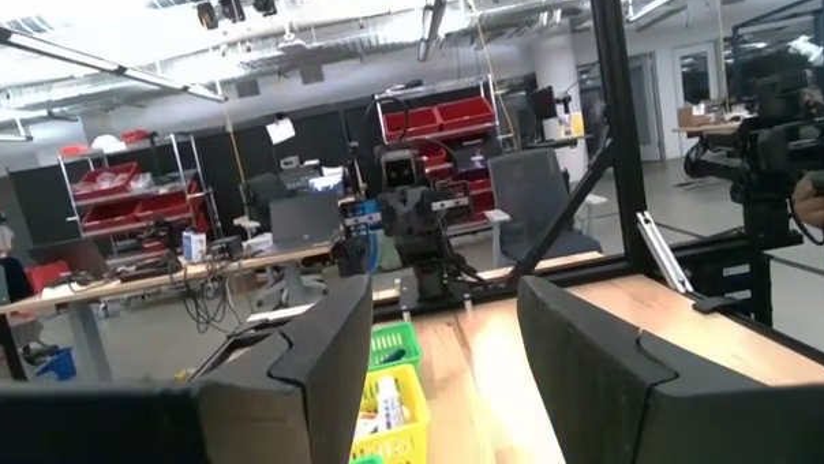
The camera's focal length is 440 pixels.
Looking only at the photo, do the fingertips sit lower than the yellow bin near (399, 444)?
No.
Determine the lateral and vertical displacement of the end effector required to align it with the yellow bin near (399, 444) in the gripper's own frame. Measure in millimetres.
Left by 18 mm / down by 242 mm.
